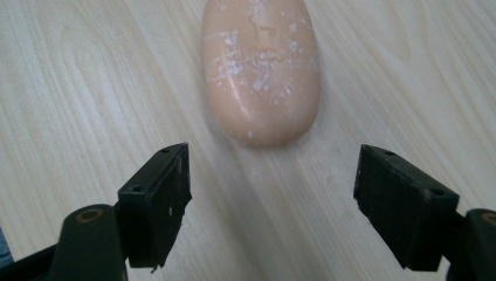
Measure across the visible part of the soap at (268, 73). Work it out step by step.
Real span ≈ 5.8 cm
Edge pixels: (204, 73), (321, 73)
Span in pixels = 321 − 204 = 117 px
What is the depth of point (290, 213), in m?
0.136
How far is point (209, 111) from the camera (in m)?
0.141
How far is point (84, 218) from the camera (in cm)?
6.1
